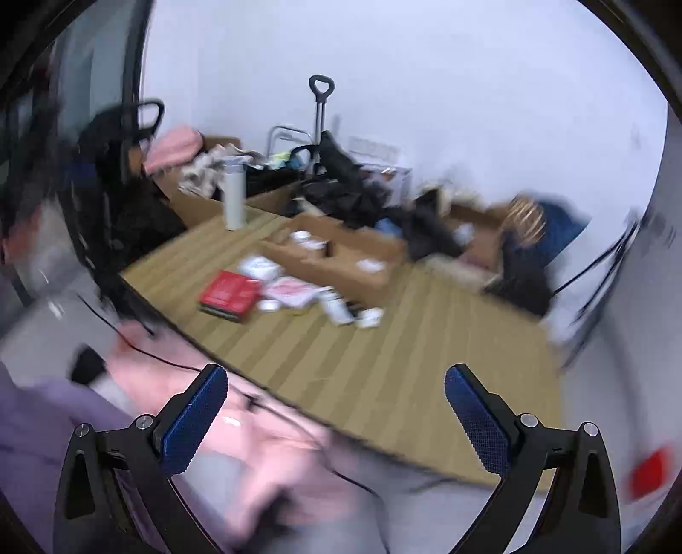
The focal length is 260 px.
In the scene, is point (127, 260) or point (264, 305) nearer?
point (264, 305)

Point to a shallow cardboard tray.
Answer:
(341, 260)

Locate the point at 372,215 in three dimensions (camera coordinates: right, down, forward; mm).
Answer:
(130, -259, 903)

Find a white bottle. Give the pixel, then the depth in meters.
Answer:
[235,198], 0.692 meters

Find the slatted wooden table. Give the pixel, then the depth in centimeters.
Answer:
[384, 367], 46.4 centimeters

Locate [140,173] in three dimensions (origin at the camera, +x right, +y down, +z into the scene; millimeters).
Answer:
(-1013, -592, 974)

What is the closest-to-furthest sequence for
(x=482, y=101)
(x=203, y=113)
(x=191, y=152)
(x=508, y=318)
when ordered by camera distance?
(x=508, y=318) → (x=482, y=101) → (x=191, y=152) → (x=203, y=113)

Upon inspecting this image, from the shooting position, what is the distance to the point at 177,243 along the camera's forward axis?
66.7 centimetres

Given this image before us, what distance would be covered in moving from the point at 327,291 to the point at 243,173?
1.408 ft

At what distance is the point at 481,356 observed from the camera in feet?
1.671

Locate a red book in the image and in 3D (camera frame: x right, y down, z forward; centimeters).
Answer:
(230, 294), at (-21.1, 1.3, 49.6)

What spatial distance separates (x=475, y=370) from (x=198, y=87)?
2136 millimetres

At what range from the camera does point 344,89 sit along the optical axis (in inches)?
39.24

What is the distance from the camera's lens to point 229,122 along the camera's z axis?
131.7 centimetres

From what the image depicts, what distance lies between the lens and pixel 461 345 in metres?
0.525

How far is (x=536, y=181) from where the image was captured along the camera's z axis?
32.97 inches

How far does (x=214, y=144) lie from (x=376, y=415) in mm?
1746

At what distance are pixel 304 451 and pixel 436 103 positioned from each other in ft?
4.188

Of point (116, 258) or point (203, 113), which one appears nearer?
point (116, 258)

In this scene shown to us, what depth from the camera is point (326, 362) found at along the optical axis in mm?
455

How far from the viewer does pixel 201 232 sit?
28.72 inches
